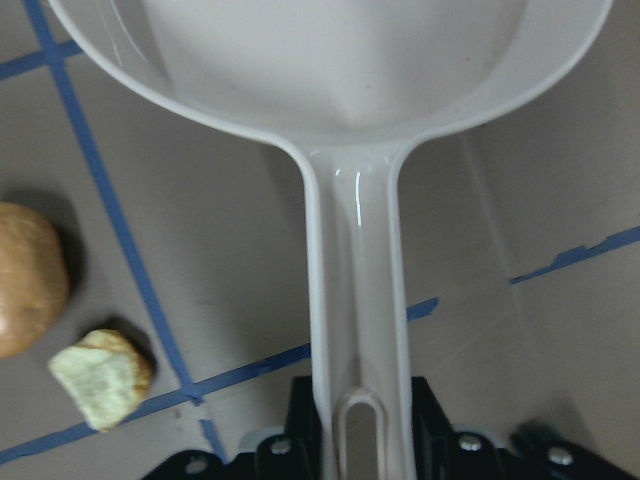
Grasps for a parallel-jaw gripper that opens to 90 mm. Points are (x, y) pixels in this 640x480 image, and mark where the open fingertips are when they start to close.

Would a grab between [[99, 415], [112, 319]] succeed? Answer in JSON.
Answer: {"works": false, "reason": "finger_hits_object"}

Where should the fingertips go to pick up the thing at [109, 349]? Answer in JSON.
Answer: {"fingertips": [[66, 398], [157, 350]]}

